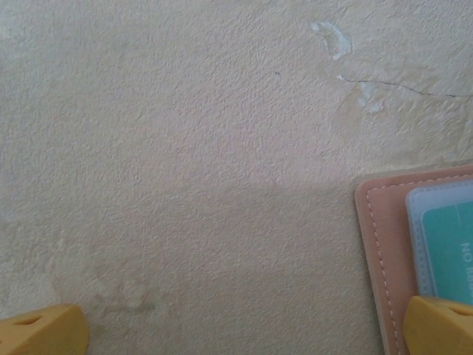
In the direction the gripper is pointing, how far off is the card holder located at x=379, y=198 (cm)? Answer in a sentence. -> Counting only the direction the gripper points, the card holder located at x=379, y=198 is ahead of the jaw tips by 2.2cm.
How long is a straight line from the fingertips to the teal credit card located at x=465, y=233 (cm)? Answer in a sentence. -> The teal credit card located at x=465, y=233 lies roughly 7.0cm from the fingertips.
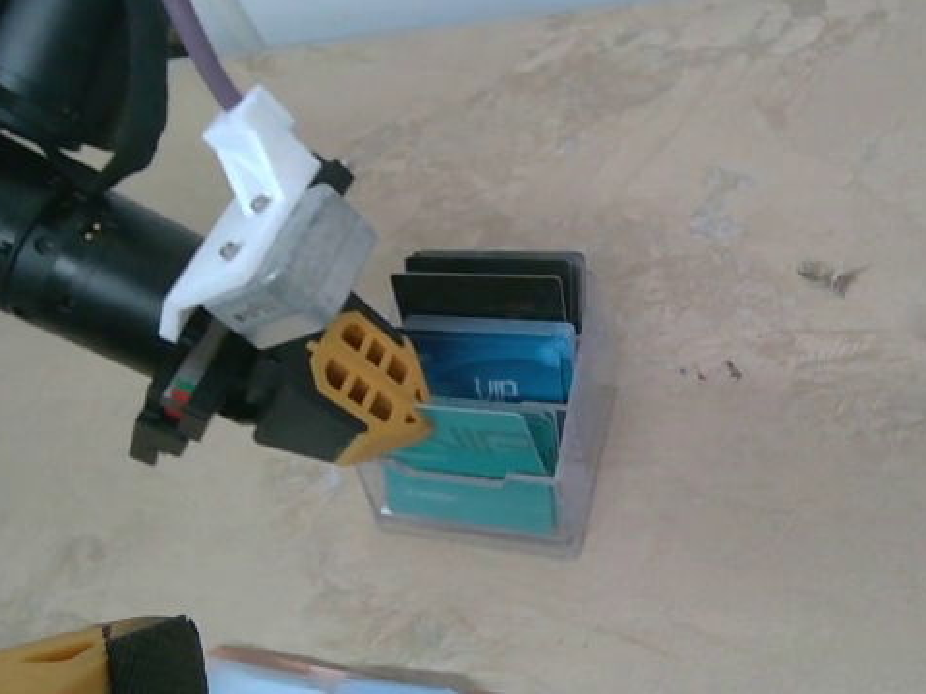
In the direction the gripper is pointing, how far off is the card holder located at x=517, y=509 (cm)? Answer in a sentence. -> Counting only the direction the gripper points, the card holder located at x=517, y=509 is ahead of the jaw tips by 21.6cm.
